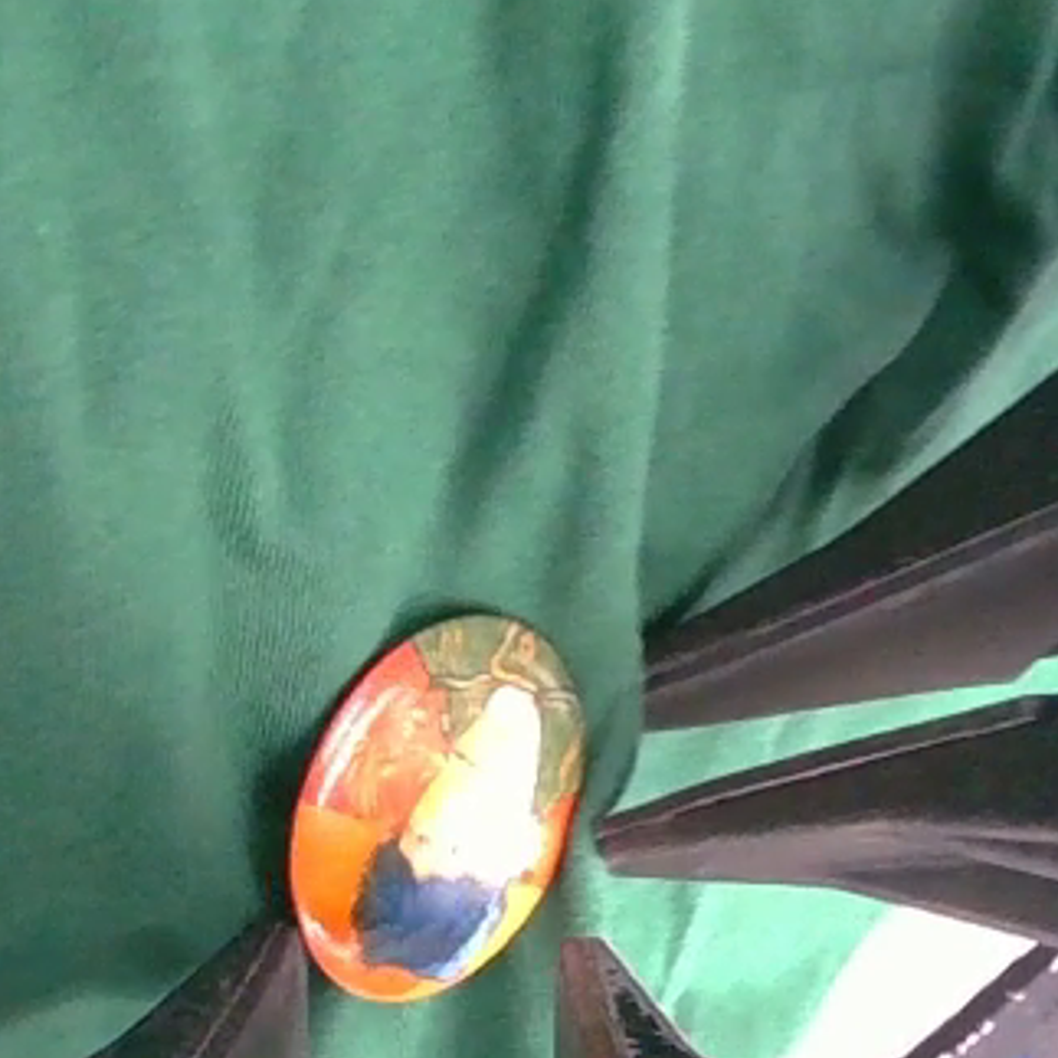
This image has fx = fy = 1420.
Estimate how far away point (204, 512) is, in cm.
11.7
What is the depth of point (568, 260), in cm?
12.6
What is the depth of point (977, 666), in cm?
16.2
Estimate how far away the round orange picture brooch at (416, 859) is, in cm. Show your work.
Real size ≈ 4.3 cm
Opposite edges: (363, 993), (511, 622)
Size in the image = sqrt((511 - 363)^2 + (993 - 622)^2) = 399 px
Depth = focal length * real size / size in the image = 1420 * 4.3 / 399 = 15.3 cm
